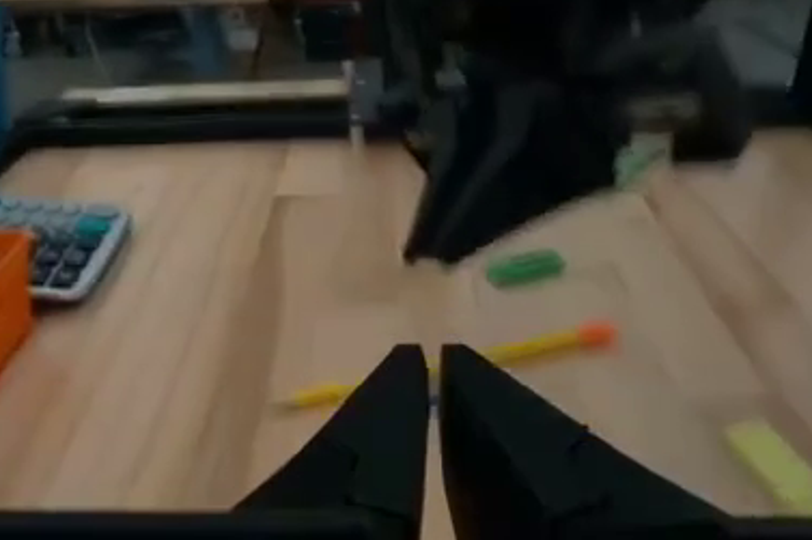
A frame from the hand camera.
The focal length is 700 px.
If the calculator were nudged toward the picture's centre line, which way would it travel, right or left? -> right
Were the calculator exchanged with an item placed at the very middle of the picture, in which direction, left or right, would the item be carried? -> left
